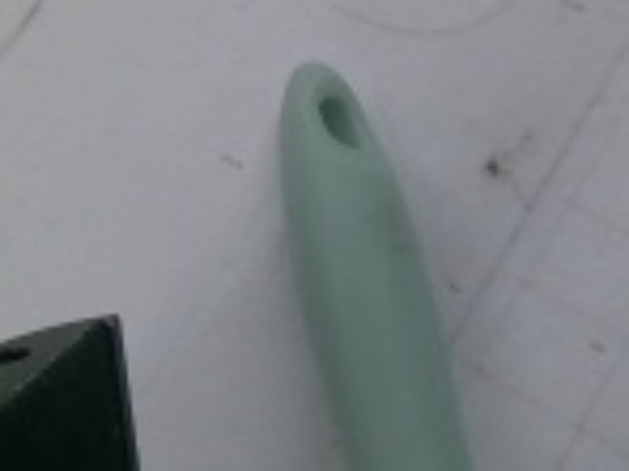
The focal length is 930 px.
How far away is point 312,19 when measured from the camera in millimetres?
216

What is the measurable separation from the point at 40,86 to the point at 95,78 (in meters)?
0.01

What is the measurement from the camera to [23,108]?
8.93 inches

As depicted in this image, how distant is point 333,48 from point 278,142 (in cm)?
3.3

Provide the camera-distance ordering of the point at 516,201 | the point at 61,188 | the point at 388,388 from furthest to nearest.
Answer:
the point at 61,188, the point at 516,201, the point at 388,388

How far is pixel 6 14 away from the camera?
9.32 inches

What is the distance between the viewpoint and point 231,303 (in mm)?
198

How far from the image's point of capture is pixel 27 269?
0.698ft

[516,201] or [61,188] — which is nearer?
[516,201]

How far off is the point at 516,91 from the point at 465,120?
13 millimetres

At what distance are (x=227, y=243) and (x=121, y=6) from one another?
0.218 ft

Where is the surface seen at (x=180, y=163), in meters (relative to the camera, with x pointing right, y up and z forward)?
(-0.028, 0.015, 0.212)

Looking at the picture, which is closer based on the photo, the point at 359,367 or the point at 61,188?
the point at 359,367

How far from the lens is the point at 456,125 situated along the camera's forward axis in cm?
19.9

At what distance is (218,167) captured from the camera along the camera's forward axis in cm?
21.0

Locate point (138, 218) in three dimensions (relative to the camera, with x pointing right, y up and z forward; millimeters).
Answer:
(-37, 3, 210)

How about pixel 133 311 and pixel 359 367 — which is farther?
pixel 133 311

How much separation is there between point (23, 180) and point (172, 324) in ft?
0.17

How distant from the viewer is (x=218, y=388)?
193mm

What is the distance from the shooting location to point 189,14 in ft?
0.74

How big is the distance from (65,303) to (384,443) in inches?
3.23

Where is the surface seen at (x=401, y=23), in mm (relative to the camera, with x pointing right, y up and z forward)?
(20, 47, 211)

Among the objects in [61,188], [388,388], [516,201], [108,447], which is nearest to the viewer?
[108,447]
